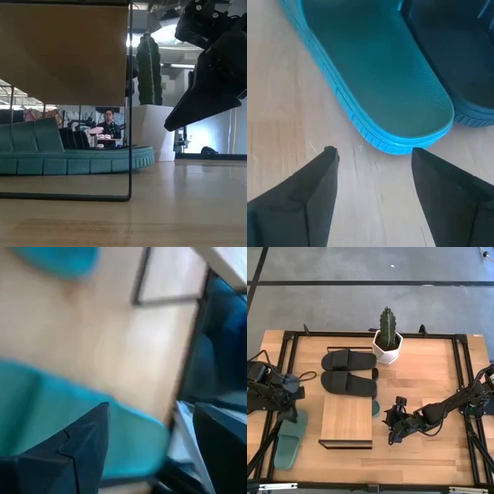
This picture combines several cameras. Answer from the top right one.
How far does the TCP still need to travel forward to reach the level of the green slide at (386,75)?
approx. 8 centimetres
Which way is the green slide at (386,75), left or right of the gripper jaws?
right
